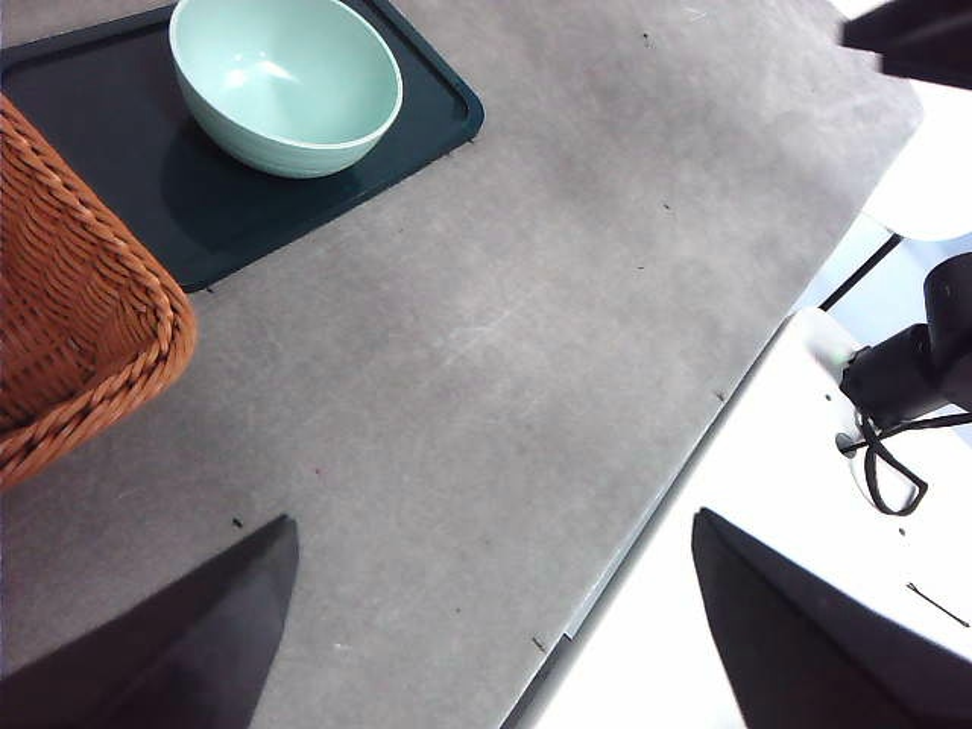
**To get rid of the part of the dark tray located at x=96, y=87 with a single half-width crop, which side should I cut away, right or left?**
left

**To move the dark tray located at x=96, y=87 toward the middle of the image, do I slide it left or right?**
right

